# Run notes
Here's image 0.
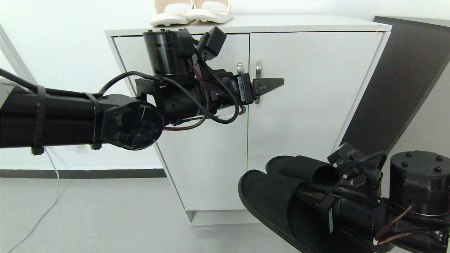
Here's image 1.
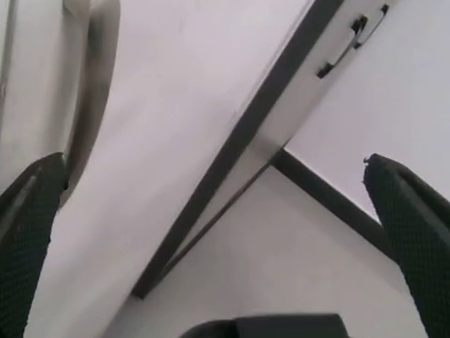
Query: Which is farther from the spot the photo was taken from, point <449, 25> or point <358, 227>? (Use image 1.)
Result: Point <358, 227>.
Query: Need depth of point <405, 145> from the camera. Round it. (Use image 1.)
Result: 117 centimeters.
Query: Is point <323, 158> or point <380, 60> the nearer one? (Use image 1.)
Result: Point <380, 60>.
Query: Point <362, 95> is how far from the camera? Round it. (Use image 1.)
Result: 115 centimeters.
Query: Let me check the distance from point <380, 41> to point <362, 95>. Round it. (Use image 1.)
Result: 15 centimeters.
